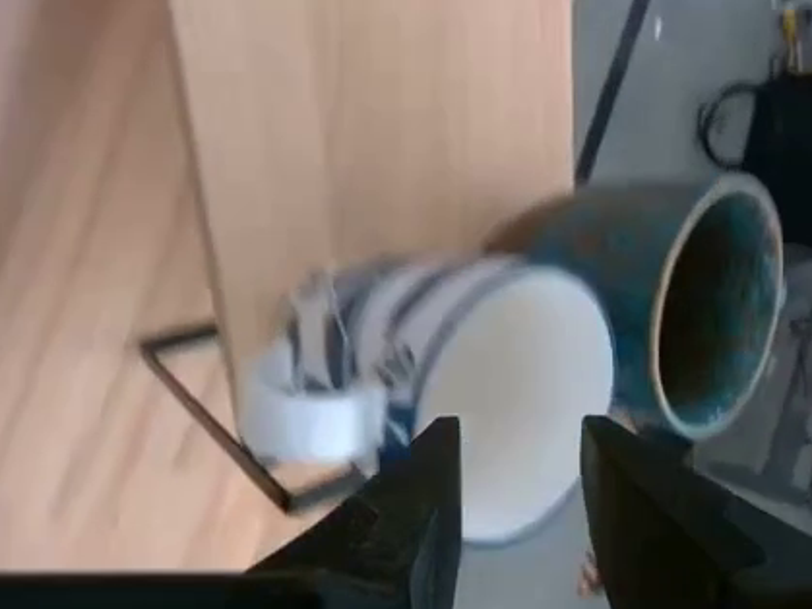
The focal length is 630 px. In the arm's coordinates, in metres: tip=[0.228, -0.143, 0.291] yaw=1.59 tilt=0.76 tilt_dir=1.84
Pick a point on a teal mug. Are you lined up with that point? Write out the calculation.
Teal mug: pixel (706, 299)
Spot straight below the gripper: (97, 286)
Offset right in the picture ≈ 0.178 m
Offset up in the picture ≈ 0.003 m
Picture right, in the arm's axes = (cos(yaw), sin(yaw)) = (cos(1.59), sin(1.59)) = (-0.019, 1.000)
Picture up, in the arm's axes = (-sin(yaw), cos(yaw)) = (-1.000, -0.019)
Move = offset right × picture right + offset up × picture up = 0.178 × (-0.019, 1.000) + 0.003 × (-1.000, -0.019) = (-0.006, 0.178) m
Goal = tip + move = (0.228, -0.143) + (-0.006, 0.178) = (0.222, 0.035) m
Length of the move = √((-0.006)² + 0.178²) = 0.178 m
Lined up (within 0.02 m)? 0.178 ≥ 0.02, so no
